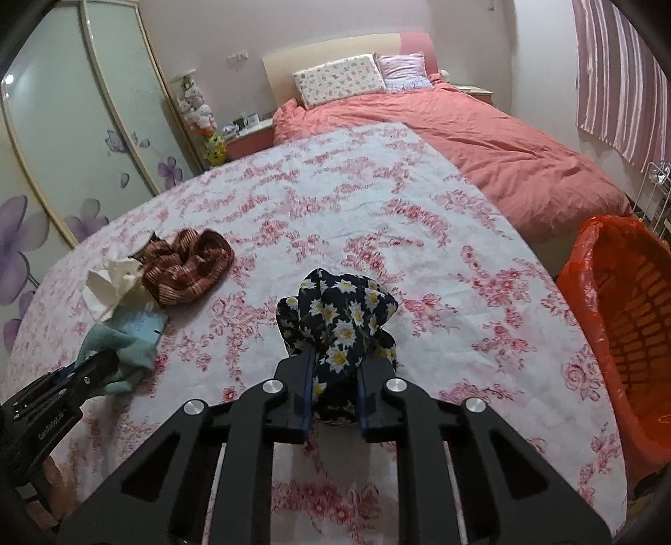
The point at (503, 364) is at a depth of 11.8 cm.
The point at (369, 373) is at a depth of 8.8 cm.
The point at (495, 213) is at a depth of 19.6 cm.
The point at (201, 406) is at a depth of 6.4 cm.
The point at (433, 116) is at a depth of 116.9 cm.
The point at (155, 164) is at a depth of 139.9 cm.
